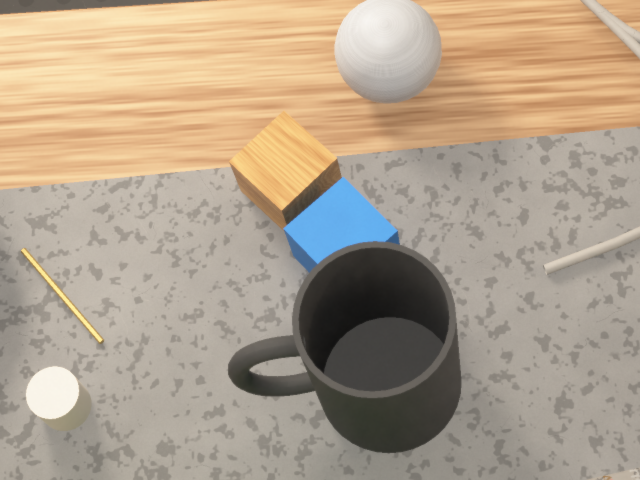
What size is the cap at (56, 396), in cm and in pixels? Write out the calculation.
Actual size ~ 3.5 cm
Opposite edges: (34, 375), (82, 422)
Size in pixels = sqrt((82 - 34)**2 + (422 - 375)**2) = 67 px
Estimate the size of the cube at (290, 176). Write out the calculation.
Actual size ~ 4.4 cm
Opposite edges: (255, 138), (313, 201)
Size in pixels = sqrt((313 - 255)**2 + (201 - 138)**2) = 86 px
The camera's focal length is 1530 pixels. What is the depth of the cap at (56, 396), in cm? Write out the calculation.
Depth = focal length * actual size / size in pixels = 1530 * 3.5 / 67 = 79.9 cm
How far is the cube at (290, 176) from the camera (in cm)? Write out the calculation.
Depth = focal length * actual size / size in pixels = 1530 * 4.4 / 86 = 78.3 cm
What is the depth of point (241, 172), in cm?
78.1
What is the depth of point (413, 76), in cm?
79.1
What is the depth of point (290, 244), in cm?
78.4
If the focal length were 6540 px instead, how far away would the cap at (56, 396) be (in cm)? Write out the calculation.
Depth = focal length * actual size / size in pixels = 6540 * 3.5 / 67 = 341.6 cm
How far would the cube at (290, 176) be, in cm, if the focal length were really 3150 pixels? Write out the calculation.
Depth = focal length * actual size / size in pixels = 3150 * 4.4 / 86 = 161.2 cm
